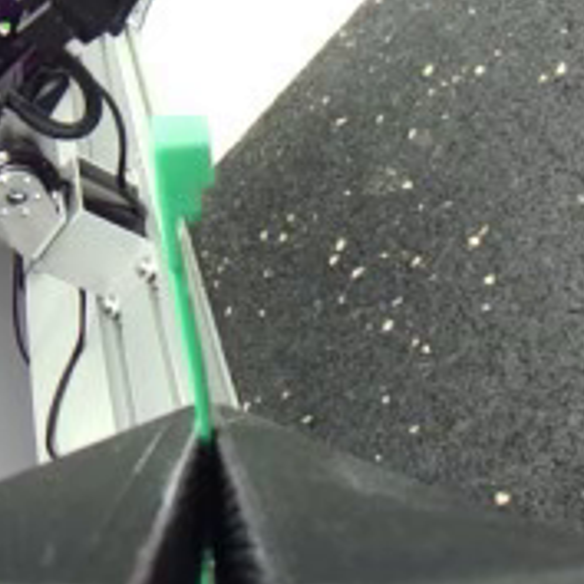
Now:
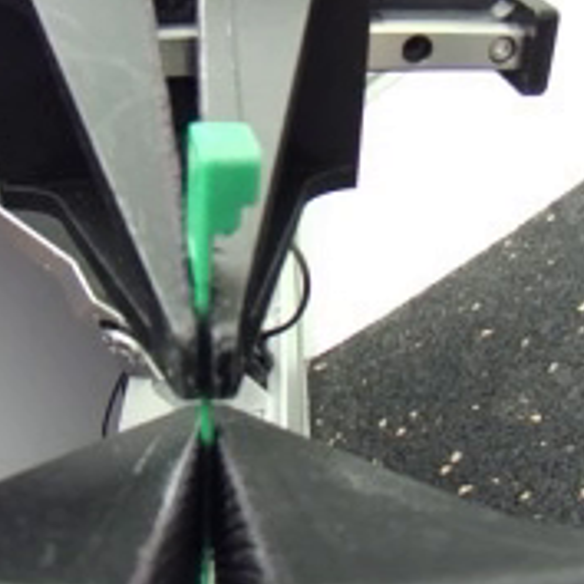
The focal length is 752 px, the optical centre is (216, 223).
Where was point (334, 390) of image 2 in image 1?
[213, 220]
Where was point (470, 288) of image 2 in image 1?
[315, 86]
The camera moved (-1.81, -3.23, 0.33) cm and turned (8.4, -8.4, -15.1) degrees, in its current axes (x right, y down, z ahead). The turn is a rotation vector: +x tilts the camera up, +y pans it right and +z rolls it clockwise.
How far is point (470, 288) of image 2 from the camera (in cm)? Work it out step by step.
Match in image 1: (315, 86)
Lens distortion: too large to triangulate
Depth by eye ≈ 45.4 cm
